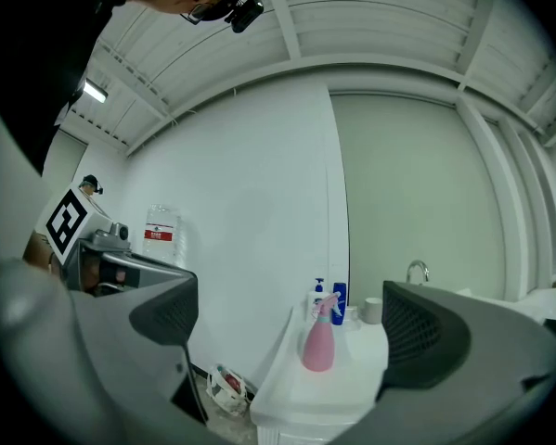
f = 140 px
**Question:** what is the distance from camera to the spot at <234, 115> minus the distance to the spot at <173, 260>
Use a full sentence.
**Answer:** From the camera, the spot at <234, 115> is more distant than the spot at <173, 260> by 25.8cm.

**Question:** depth of the spot at <203, 336>
Use a full sentence.
**Answer:** From the lens, the spot at <203, 336> is about 73.2cm away.

**Question:** distance from the spot at <366, 309> to the spot at <290, 205>? Use a full sentence.
**Answer:** The distance of the spot at <366, 309> from the spot at <290, 205> is about 60.1cm.

**Question:** Can you tell how far the spot at <408, 186> is from the camera? Use a full sentence.
**Answer:** The spot at <408, 186> appears at a camera distance of 67.8cm.

**Question:** Is the spot at <366, 309> in excess of 100cm from the lens?
**Answer:** no

**Question:** What's the distance from my viewpoint to the spot at <290, 205>? Use a full sentence.
**Answer:** The picture puts the spot at <290, 205> at a depth of 73.9cm.

**Question:** Estimate the camera's range to the spot at <241, 177>. Use a full sentence.
**Answer:** Along the camera's viewing axis, the spot at <241, 177> is 88.7cm out.

